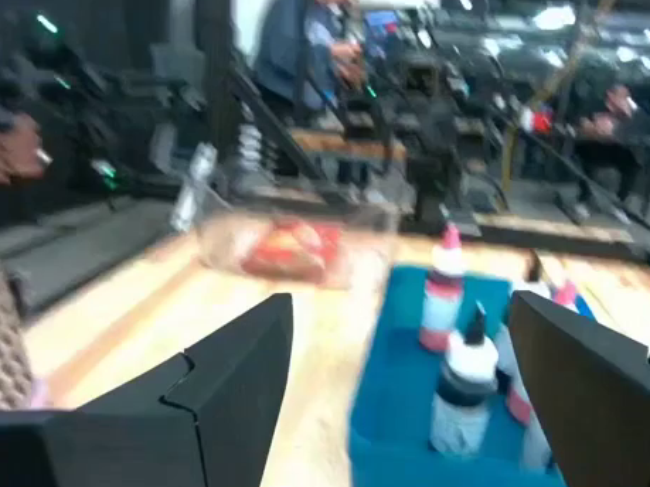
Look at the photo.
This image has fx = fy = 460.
Operator: What distance is point (442,196) from the camera at?
A) 722 mm
B) 434 mm
Robot: A
Operator: Compared with point (332,368), is point (275,19) farther from the camera?
A) Yes
B) No
Robot: A
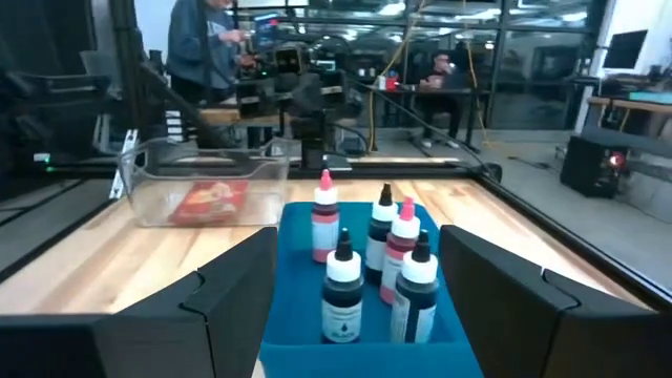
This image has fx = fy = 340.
Operator: What distance is point (537,126) from the camera at?
A) 2495 mm
B) 4768 mm
C) 9112 mm
Robot: B
Operator: Compared with point (427,28), is point (185,212) farther from the camera?
A) Yes
B) No
Robot: B
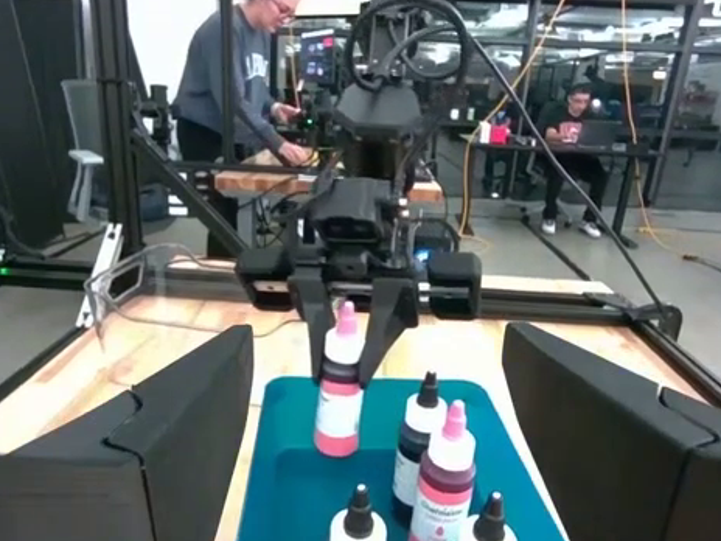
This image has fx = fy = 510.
Operator: What distance is point (606,16) from the camera at?
A) 18941 mm
B) 6955 mm
C) 4214 mm
D) 11477 mm
Robot: C
Operator: Compared with point (512,252), is point (342,297) farther from the camera?
A) No
B) Yes
Robot: A
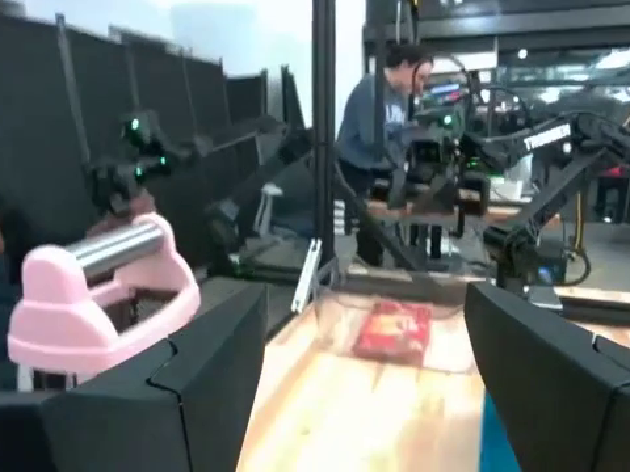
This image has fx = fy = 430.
Operator: What distance is point (513,393) from the camera at?
A) 8 mm
B) 83 mm
C) 17 mm
D) 38 mm
Robot: B
Operator: Compared with point (223,260), is point (50,112) farther from the camera?
A) Yes
B) No
Robot: A
